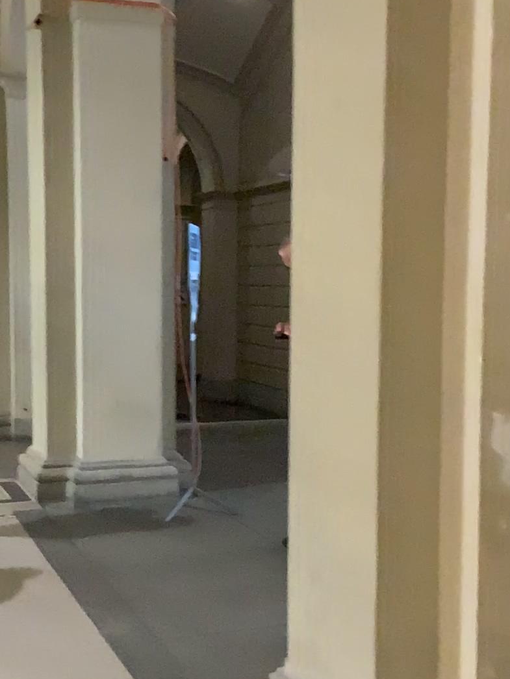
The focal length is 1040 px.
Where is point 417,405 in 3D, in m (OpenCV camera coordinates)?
(0.42, 0.17, 2.70)

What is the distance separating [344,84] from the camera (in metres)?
2.78

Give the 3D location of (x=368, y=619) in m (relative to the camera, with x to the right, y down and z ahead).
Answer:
(0.30, 0.75, 2.77)

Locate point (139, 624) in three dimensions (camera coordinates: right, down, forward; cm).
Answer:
(-49, 120, 434)

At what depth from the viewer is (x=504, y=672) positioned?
8.74 ft

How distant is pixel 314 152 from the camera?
285cm

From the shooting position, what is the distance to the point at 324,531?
2.92 m

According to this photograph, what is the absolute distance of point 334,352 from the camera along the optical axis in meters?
2.89

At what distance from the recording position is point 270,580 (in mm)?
4924

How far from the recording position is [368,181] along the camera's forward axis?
9.08 ft

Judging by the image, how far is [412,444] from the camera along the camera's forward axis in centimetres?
271

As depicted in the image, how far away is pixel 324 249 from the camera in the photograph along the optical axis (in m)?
2.89
